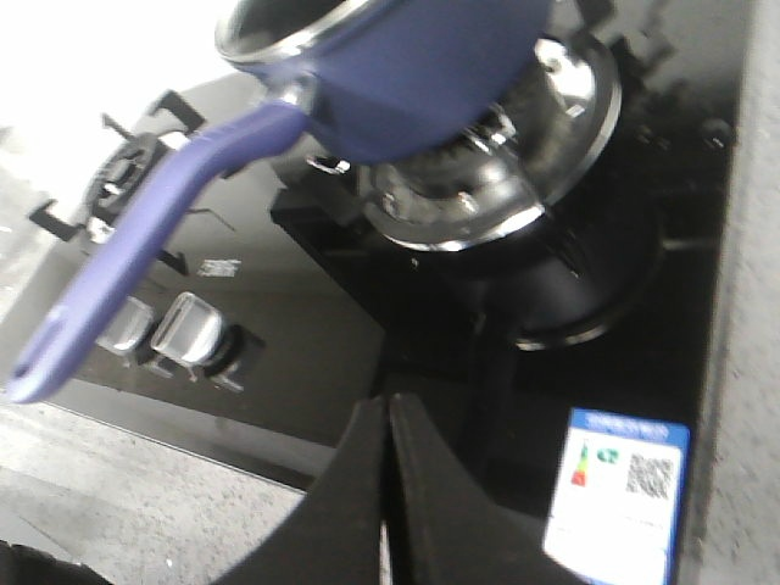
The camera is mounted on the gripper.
The left/right displacement of the pot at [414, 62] relative to the tool tip is 0.010 m right.
Centering the claw on the energy sticker means moving it 0.087 m right and 0.086 m down.
Pointing the fingers straight at the long purple-blue handle calls for a shift of 0.094 m left and 0.002 m up.
Depth-wise, along the approach, the energy sticker lies in front of the fingers by 0.093 m.
To point straight at the pot, the robot's hand shifts in its camera picture up.
The along-axis distance from the fingertips to the long purple-blue handle works out to 0.111 m.
